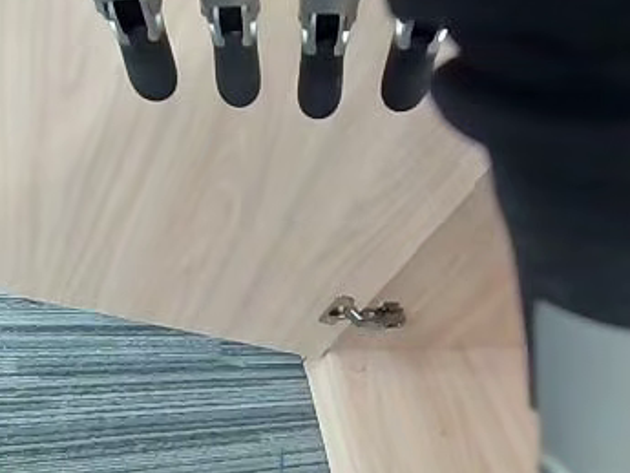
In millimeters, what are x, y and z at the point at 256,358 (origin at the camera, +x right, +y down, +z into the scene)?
(-68, 140, 648)

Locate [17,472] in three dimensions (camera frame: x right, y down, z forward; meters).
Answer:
(-0.256, 0.203, 0.472)

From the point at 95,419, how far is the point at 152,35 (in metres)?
0.479

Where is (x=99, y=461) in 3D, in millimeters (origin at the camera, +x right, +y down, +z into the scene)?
(-197, 205, 508)

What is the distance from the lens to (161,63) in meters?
0.153

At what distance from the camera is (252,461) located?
1.891 feet

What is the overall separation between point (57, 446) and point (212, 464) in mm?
147

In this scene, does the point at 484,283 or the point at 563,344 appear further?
the point at 484,283

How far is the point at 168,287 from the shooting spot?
1.686 feet

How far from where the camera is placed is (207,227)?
1.491ft

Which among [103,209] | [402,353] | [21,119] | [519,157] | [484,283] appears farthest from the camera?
[402,353]

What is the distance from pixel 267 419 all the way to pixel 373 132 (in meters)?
0.356

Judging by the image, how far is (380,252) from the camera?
496mm

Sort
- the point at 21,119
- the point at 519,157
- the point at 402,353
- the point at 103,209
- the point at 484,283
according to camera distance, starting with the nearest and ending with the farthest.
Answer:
the point at 519,157 < the point at 21,119 < the point at 103,209 < the point at 484,283 < the point at 402,353

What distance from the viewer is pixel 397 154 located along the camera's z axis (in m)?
0.409

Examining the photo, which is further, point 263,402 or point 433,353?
point 433,353

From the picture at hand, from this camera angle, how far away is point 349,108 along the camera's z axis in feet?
1.223

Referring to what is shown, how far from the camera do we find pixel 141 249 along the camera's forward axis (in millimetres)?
470

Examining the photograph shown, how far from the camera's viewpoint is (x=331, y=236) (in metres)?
0.473

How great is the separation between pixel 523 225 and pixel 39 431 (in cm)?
54.1

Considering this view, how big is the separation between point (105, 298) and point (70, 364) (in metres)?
0.086

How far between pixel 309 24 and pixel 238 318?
438 mm

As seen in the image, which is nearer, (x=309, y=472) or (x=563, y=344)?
(x=563, y=344)
